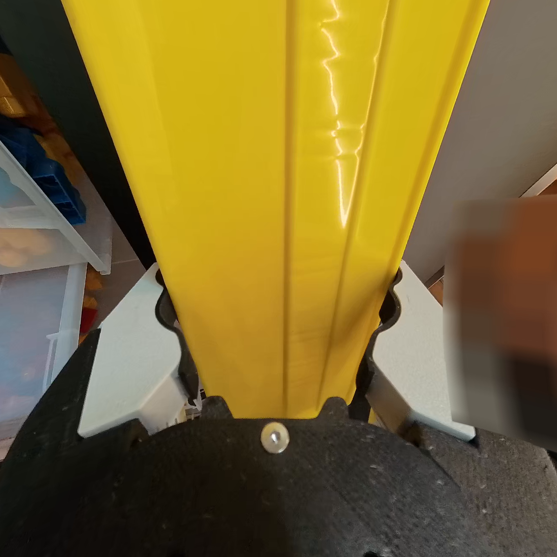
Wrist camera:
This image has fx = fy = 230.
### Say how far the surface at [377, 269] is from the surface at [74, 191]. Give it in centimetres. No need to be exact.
39

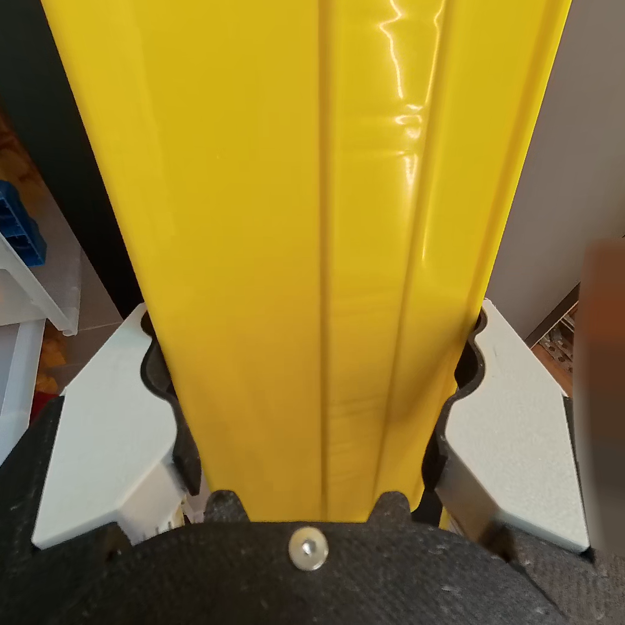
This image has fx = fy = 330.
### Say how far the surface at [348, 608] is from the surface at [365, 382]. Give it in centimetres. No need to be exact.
8

